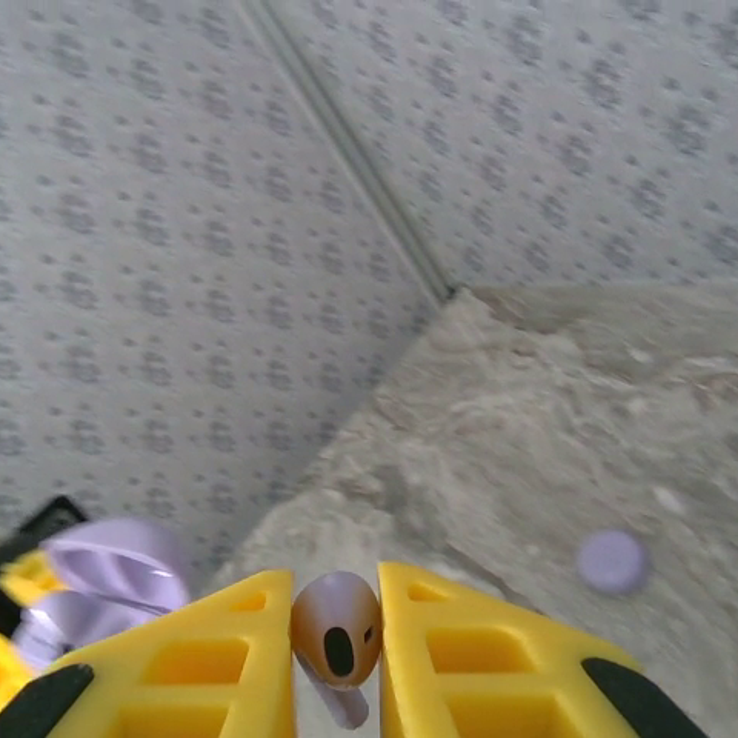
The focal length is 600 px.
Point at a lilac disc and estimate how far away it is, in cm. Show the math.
Location: (612, 560)
Edges: (612, 531), (612, 594)
Apparent size = 594 - 531 = 63 px
Actual size ≈ 4.6 cm
Distance = focal length * actual size / apparent size = 600 * 4.6 / 63 = 43.8 cm
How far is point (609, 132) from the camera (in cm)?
59.1
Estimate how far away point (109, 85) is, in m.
0.695
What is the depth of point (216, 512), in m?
0.819
